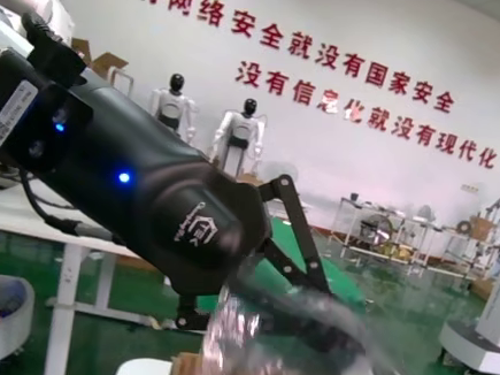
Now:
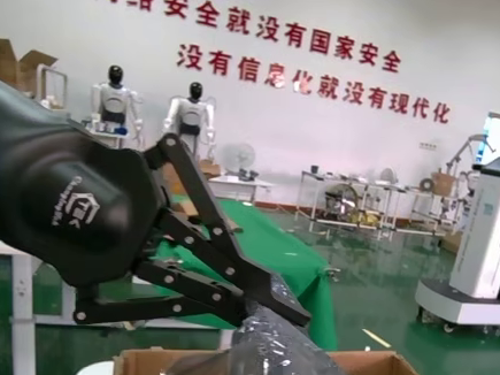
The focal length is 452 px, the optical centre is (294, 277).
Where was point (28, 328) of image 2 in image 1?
[68, 314]
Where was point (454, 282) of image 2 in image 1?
[481, 328]
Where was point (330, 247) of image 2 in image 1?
[359, 276]
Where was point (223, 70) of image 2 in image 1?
[279, 90]
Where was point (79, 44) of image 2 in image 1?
[147, 50]
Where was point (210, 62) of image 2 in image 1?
[268, 81]
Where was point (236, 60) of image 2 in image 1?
[292, 82]
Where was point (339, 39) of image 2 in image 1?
[395, 74]
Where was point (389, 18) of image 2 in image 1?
[447, 60]
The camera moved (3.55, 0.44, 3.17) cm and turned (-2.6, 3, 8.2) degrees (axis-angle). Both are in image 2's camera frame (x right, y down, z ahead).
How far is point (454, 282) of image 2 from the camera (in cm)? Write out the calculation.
Match in image 1: (481, 328)
Lens distortion: small
With the camera's turn undone = (481, 328) rotated by (2.6, -3, -8.2) degrees = (457, 282)
Parallax in x = 457 - 454 = 3 px, too small to triangulate
Estimated depth ≈ 322.0 cm
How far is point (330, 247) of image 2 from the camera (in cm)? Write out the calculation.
Match in image 1: (359, 276)
Lens distortion: small
With the camera's turn undone = (359, 276) rotated by (2.6, -3, -8.2) degrees = (333, 248)
Parallax in x = 333 - 330 = 3 px, too small to triangulate
Estimated depth ≈ 523.9 cm
